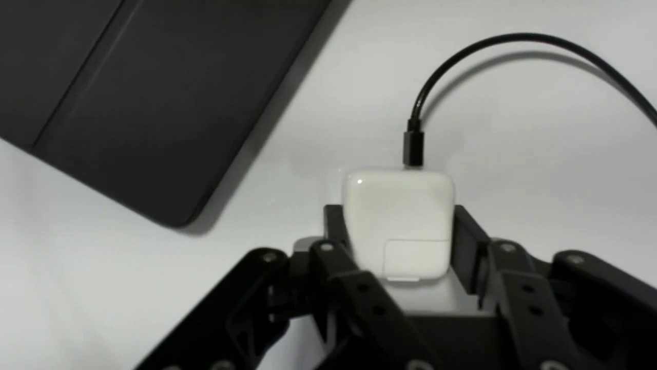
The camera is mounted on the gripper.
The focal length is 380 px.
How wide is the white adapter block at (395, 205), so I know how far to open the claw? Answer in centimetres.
Probably around 4.2 cm.
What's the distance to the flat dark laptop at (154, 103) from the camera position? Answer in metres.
Estimated at 0.154 m.
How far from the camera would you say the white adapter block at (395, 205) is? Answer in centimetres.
That's 14.6 cm.
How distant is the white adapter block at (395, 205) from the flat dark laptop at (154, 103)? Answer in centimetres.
Around 10.6 cm.
